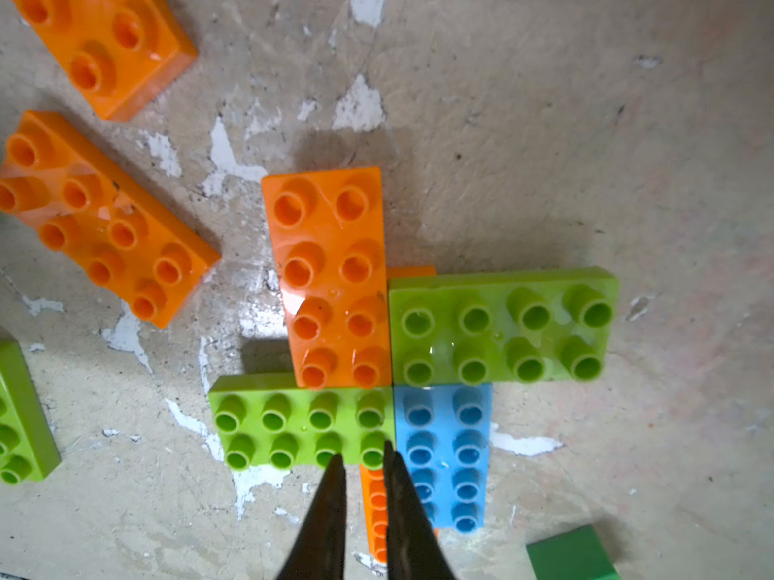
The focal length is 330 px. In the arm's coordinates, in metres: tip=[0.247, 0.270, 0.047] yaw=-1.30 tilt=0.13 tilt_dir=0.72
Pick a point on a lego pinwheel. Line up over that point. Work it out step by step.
Lego pinwheel: pixel (444, 450)
Going straight down, the gripper lands at: (367, 428)
Error right in the image ≈ 0.027 m
Error up in the image ≈ -0.011 m
Image right, in the arm's axes = (cos(yaw), sin(yaw)) = (cos(-1.30), sin(-1.30)) = (0.267, -0.964)
Image up, in the arm's axes = (-sin(yaw), cos(yaw)) = (0.964, 0.267)
Move = error right · image right + error up · image up = 0.027 · (0.267, -0.964) + (-0.011) · (0.964, 0.267) = (-0.003, -0.029) m
Goal = tip + move = (0.247, 0.270) + (-0.003, -0.029) = (0.244, 0.241) m
Length of the move = √((-0.003)² + (-0.029)²) = 0.029 m
Already lined up (within 0.02 m)? 0.029 ≥ 0.02, so no
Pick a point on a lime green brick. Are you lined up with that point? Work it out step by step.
Lime green brick: pixel (301, 424)
Going straight down, the gripper lands at: (367, 428)
Error right in the image ≈ -0.023 m
Error up in the image ≈ -0.003 m
Image right, in the arm's axes = (cos(yaw), sin(yaw)) = (cos(-1.30), sin(-1.30)) = (0.267, -0.964)
Image up, in the arm's axes = (-sin(yaw), cos(yaw)) = (0.964, 0.267)
Move = error right · image right + error up · image up = -0.023 · (0.267, -0.964) + (-0.003) · (0.964, 0.267) = (-0.009, 0.021) m
Goal = tip + move = (0.247, 0.270) + (-0.009, 0.021) = (0.238, 0.291) m
Length of the move = √((-0.009)² + 0.021²) = 0.023 m
Lined up (within 0.02 m)? 0.023 ≥ 0.02, so no
